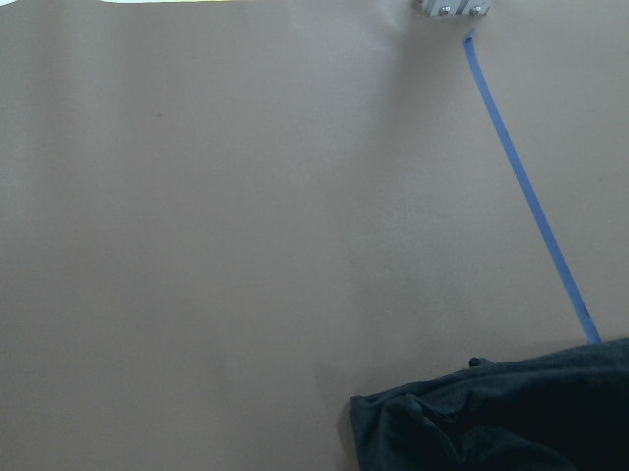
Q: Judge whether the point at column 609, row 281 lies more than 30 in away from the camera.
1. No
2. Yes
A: 1
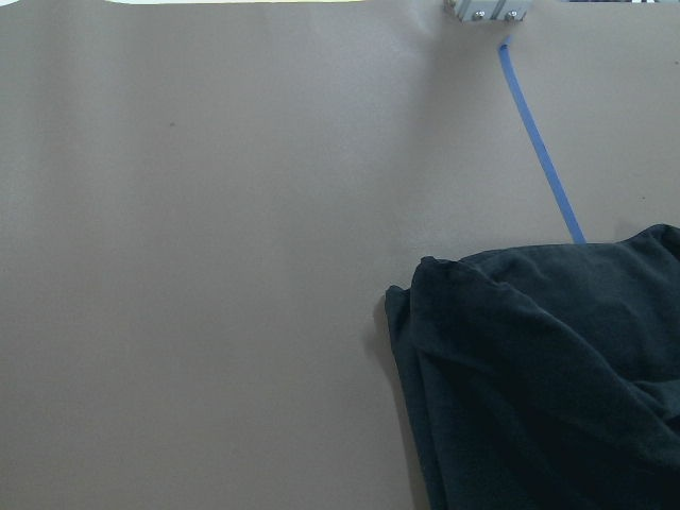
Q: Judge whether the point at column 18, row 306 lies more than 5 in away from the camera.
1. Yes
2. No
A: 1
